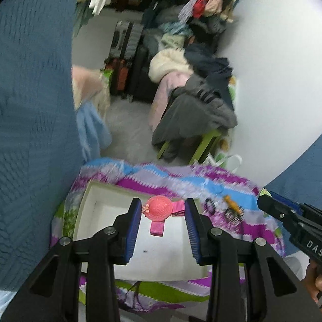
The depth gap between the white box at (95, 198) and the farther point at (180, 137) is 521 mm.
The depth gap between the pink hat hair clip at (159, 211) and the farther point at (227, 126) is 594 mm.
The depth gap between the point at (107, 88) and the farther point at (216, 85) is 165 mm.
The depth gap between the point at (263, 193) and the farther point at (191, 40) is 904 mm.
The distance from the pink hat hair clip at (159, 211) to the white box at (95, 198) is 268 mm.
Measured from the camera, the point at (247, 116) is 819 mm away.
